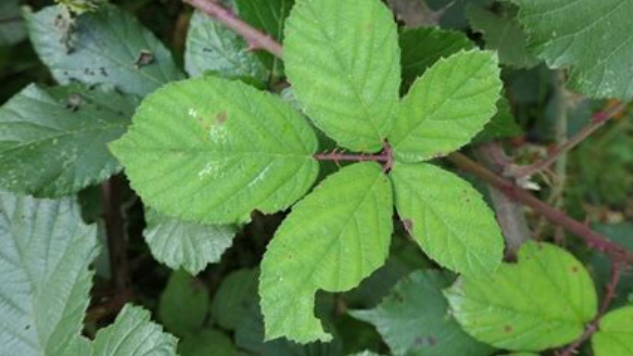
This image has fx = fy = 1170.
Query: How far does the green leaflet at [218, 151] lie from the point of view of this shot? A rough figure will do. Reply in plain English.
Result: In camera coordinates, the green leaflet at [218, 151] has a depth of 399 millimeters.
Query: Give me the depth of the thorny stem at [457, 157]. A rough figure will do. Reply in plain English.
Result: The thorny stem at [457, 157] lies at roughly 462 millimeters from the camera.
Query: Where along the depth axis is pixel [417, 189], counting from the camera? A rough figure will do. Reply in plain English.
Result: Looking through the camera, pixel [417, 189] is about 403 millimeters away.
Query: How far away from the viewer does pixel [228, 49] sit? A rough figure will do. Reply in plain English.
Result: The estimated depth of pixel [228, 49] from the camera is 466 millimeters.
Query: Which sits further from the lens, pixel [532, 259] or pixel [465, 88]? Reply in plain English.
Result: Of pixel [465, 88] and pixel [532, 259], the one farther from the camera is pixel [532, 259].
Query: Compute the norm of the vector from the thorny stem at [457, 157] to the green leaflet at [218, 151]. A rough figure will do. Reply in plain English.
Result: The estimated distance from the green leaflet at [218, 151] to the thorny stem at [457, 157] is 109 millimeters.
